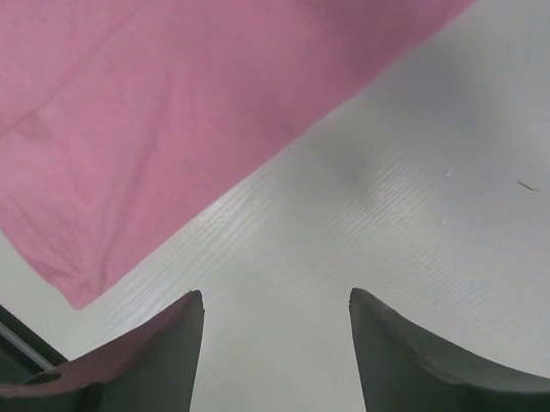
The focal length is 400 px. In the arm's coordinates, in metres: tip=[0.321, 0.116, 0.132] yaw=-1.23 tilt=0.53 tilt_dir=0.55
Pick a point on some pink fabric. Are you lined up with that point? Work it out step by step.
Pink fabric: pixel (105, 117)
Where the gripper would land: (296, 211)
Gap right in the image ≈ -0.124 m
Gap up in the image ≈ 0.058 m
Image right, in the arm's axes = (cos(yaw), sin(yaw)) = (cos(-1.23), sin(-1.23)) = (0.334, -0.942)
Image up, in the arm's axes = (-sin(yaw), cos(yaw)) = (0.942, 0.334)
Move = gap right · image right + gap up · image up = -0.124 · (0.334, -0.942) + 0.058 · (0.942, 0.334) = (0.013, 0.136) m
Target = tip + move = (0.321, 0.116) + (0.013, 0.136) = (0.334, 0.252) m
Distance to move = √(0.013² + 0.136²) = 0.137 m
Lined up (within 0.02 m)? 0.137 ≥ 0.02, so no
